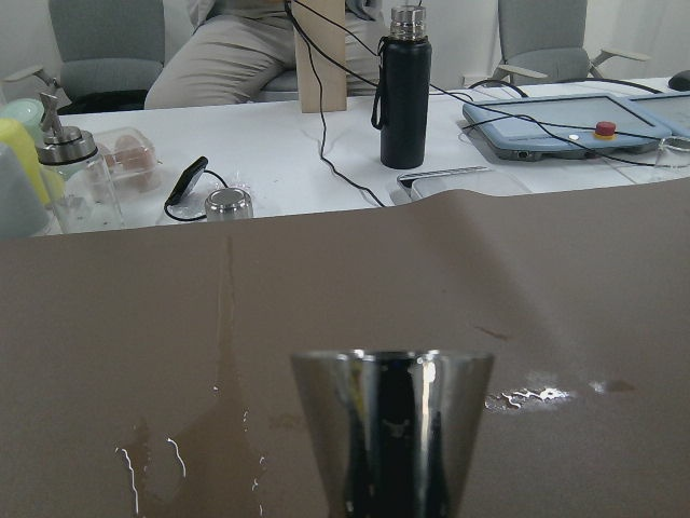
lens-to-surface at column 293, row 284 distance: 38.2 cm.
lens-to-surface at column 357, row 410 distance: 12.9 cm.
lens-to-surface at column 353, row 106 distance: 104.5 cm.
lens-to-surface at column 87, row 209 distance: 48.5 cm.
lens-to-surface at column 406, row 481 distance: 12.8 cm.
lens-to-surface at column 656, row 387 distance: 29.5 cm.
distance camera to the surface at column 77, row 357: 32.2 cm.
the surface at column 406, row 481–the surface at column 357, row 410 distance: 2.2 cm.
